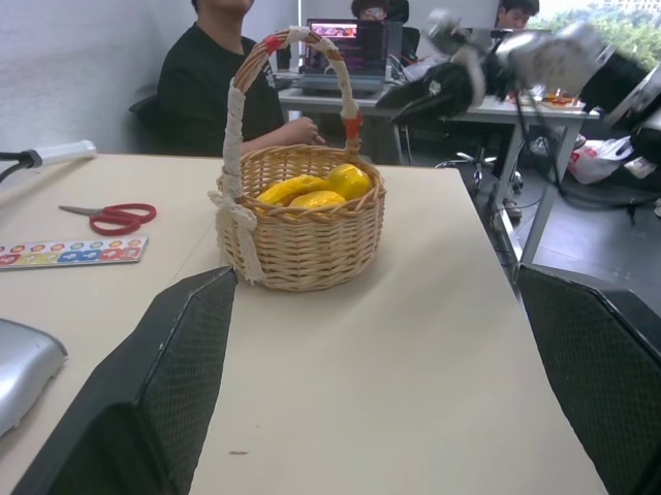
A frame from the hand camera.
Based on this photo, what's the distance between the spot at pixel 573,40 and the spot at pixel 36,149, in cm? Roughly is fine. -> 88
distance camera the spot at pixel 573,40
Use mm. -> 400
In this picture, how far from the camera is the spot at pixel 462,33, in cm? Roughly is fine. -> 44
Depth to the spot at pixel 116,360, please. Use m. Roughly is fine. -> 0.06
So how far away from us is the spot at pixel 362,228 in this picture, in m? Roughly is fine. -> 0.43
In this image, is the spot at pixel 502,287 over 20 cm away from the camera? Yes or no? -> Yes.
